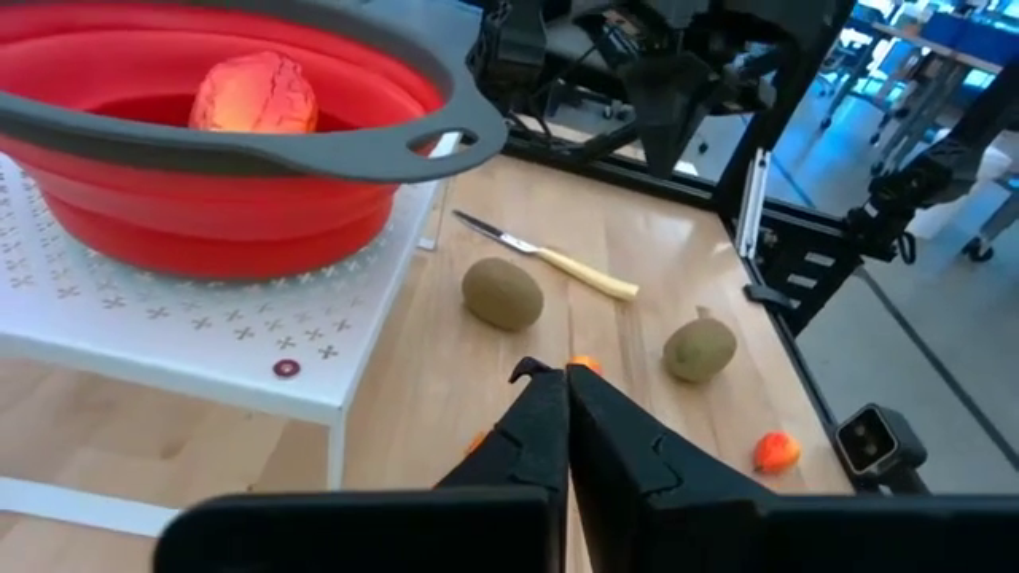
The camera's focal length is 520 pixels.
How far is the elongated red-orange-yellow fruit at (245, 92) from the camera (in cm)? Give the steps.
Real size ≈ 4.9 cm
Edge pixels: (198, 92), (312, 92)
Size in pixels = 312 - 198 = 114 px
Depth = focal length * real size / size in pixels = 520 * 4.9 / 114 = 22.4 cm
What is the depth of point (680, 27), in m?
0.317
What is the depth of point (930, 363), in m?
2.439
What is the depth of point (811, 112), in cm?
484.1
